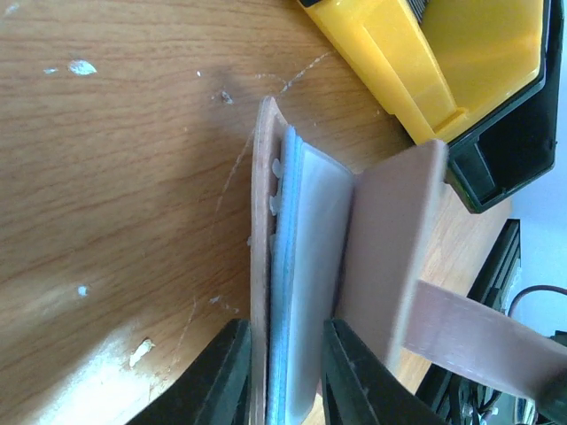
Question: side-to-side offset of the yellow bin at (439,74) from fingertips
[A] 7.5 cm to the left
[B] 7.5 cm to the right
Answer: B

Question: To aim straight at the yellow bin, how far up or down in the gripper's frame should the gripper travel?
[A] 6.3 cm up
[B] 6.3 cm down
Answer: A

Question: From the tips of the fingers, how far forward along the approach axis is the yellow bin?
[A] 34.1 cm
[B] 19.3 cm
[C] 60.2 cm
[D] 10.9 cm
Answer: D

